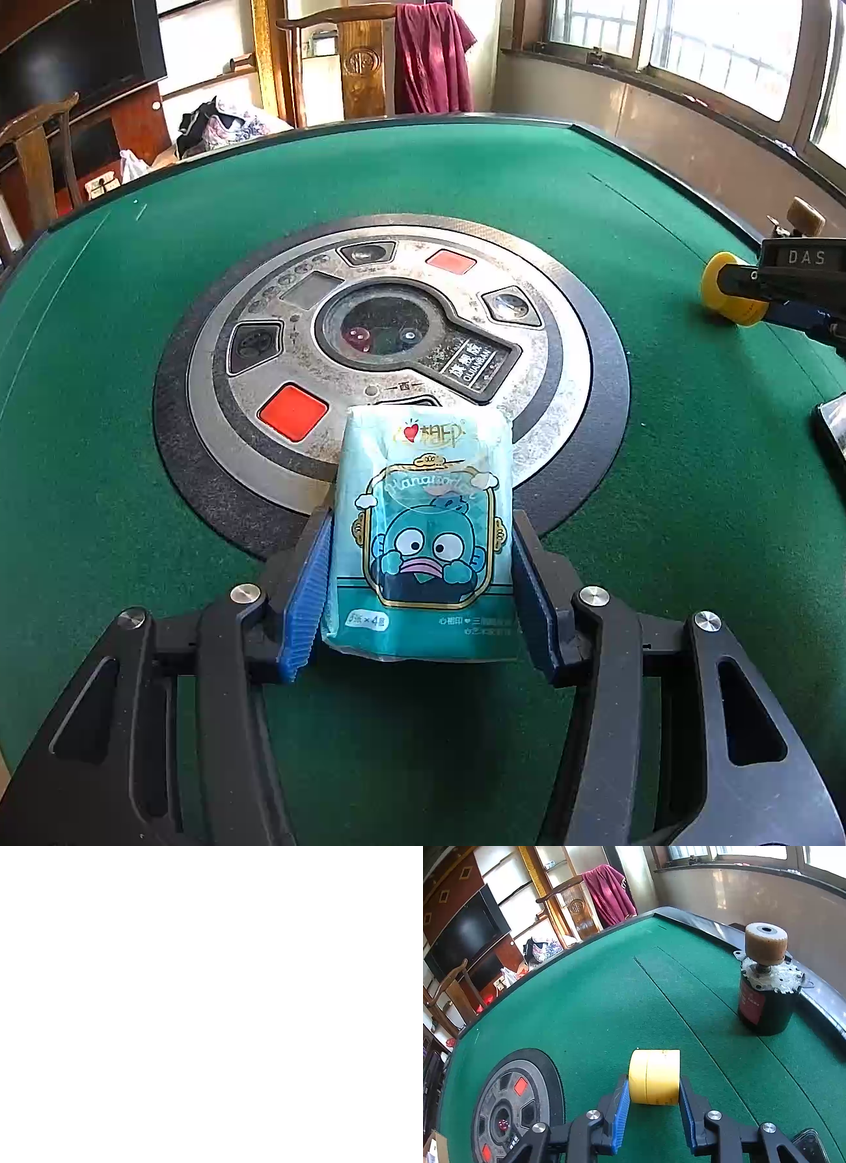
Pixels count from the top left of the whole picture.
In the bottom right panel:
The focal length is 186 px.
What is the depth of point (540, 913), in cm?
136.9
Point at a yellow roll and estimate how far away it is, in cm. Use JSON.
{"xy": [654, 1076], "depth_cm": 11.1}
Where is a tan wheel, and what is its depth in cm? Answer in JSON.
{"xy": [765, 944], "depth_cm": 9.5}
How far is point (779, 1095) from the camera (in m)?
0.113
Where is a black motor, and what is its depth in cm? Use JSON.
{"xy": [765, 1003], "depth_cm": 12.1}
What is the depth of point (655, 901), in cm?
146.1
